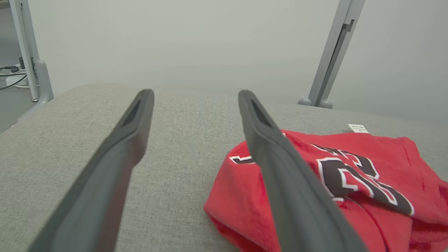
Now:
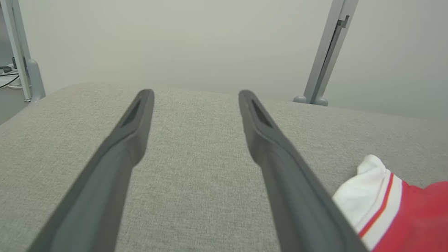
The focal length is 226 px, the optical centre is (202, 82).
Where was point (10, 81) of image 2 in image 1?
[17, 81]
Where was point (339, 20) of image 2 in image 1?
[344, 24]
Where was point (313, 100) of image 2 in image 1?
[317, 103]
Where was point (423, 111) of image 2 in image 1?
[427, 115]
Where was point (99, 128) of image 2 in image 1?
[112, 128]
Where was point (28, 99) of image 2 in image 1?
[35, 99]
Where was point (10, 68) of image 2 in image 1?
[17, 68]
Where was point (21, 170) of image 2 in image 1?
[39, 167]
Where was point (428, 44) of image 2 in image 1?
[432, 48]
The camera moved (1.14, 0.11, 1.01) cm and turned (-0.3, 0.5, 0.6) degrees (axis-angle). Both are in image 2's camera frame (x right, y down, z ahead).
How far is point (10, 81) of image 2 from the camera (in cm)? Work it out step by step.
Same point in image 1: (17, 81)
Lens distortion: too large to triangulate
Depth: about 112.1 cm
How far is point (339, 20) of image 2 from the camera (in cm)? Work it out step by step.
Same point in image 1: (344, 24)
Lens distortion: small
Corrected for the turn = (344, 24) rotated by (0.3, -0.5, -0.6) degrees = (341, 22)
Shift in x = 341 - 339 = 2 px, too small to triangulate
Depth: about 63.1 cm
